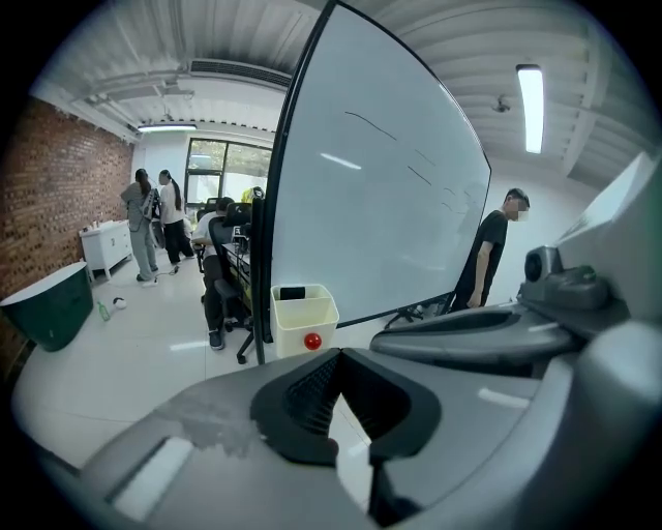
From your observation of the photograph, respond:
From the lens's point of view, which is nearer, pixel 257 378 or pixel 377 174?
pixel 257 378

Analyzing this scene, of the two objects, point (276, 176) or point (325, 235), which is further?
point (325, 235)

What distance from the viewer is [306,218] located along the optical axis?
280mm

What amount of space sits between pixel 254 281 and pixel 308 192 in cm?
18.9

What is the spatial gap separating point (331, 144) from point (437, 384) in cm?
33.4

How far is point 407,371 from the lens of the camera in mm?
64

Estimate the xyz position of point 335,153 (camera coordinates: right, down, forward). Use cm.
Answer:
(0.5, -20.7, 25.1)

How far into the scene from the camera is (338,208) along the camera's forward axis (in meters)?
0.301

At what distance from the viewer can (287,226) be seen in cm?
26.7

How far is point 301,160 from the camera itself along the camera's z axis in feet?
0.763

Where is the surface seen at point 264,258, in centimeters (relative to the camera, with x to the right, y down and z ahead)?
(-12.1, -1.4, 26.2)

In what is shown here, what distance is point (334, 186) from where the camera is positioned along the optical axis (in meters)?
0.278

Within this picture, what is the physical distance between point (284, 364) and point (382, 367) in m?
0.052

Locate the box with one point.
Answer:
(304, 316)

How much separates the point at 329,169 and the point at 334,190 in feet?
0.137

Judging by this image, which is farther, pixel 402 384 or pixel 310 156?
pixel 310 156

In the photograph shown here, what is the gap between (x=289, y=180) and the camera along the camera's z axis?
0.237 m

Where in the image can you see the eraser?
(294, 292)

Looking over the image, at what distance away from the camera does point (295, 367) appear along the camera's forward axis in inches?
2.83
